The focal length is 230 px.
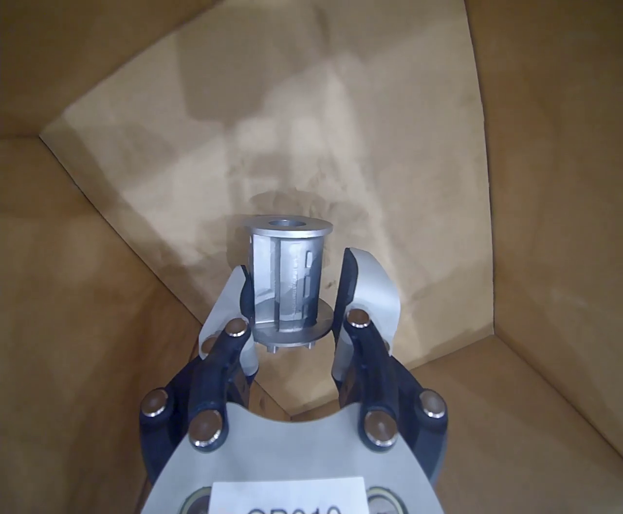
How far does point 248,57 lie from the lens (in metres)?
0.118

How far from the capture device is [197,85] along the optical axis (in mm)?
121

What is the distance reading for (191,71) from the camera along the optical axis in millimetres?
118

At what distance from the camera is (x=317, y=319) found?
0.402 ft

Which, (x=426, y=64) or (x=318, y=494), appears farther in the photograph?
(x=426, y=64)

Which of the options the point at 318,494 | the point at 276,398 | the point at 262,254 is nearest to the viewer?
the point at 318,494

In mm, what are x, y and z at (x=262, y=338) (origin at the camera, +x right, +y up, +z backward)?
(-21, -38, -110)

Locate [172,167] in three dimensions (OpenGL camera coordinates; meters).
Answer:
(-0.080, 0.053, -0.136)

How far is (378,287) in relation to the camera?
0.326 ft

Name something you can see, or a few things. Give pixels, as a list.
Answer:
- box [559,195]

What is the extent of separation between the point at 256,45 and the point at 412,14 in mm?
86

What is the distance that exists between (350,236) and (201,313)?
126 mm

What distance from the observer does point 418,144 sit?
0.475 ft

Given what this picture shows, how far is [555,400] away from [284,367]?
214 mm

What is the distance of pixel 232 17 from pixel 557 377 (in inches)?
12.13

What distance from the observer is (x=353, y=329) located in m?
0.086

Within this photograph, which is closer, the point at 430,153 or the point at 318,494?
the point at 318,494

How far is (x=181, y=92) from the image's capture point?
121 millimetres
